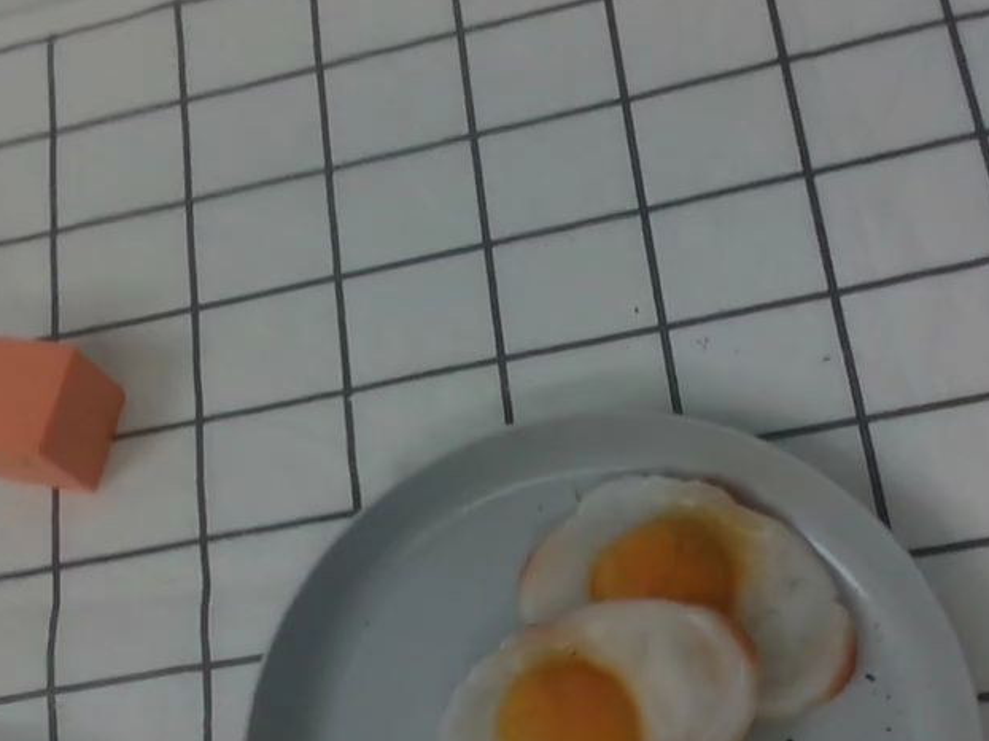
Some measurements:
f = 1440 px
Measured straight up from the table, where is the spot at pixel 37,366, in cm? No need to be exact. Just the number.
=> 3
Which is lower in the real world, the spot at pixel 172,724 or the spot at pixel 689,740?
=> spot at pixel 172,724
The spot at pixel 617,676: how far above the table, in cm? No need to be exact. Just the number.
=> 2
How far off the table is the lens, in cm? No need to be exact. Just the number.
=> 38
